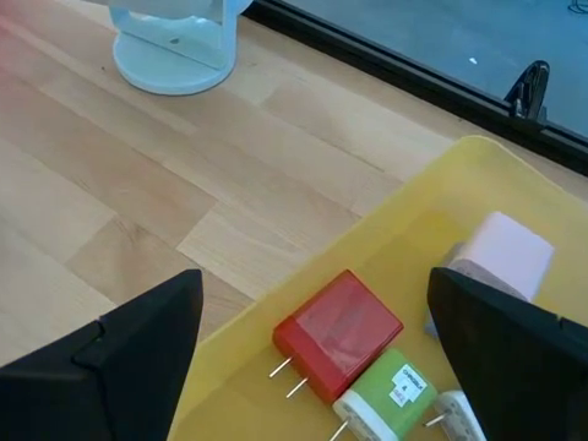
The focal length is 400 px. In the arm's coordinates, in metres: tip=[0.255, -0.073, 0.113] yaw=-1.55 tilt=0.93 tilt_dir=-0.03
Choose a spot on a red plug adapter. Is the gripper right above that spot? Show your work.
Red plug adapter: pixel (332, 337)
Going straight down, the gripper lands at: (288, 380)
Error right in the image ~ 0.020 m
Error up in the image ~ 0.016 m
Image right, in the arm's axes = (cos(yaw), sin(yaw)) = (cos(-1.55), sin(-1.55)) = (0.021, -1.000)
Image up, in the arm's axes = (-sin(yaw), cos(yaw)) = (1.000, 0.021)
Move = error right * image right + error up * image up = 0.020 * (0.021, -1.000) + 0.016 * (1.000, 0.021) = (0.016, -0.020) m
New position = tip + move = (0.255, -0.073) + (0.016, -0.020) = (0.271, -0.093) m
Length of the move = sqrt(0.016**2 + (-0.020)**2) = 0.026 m
Lined up (within 0.02 m)? 0.026 >= 0.02, so no
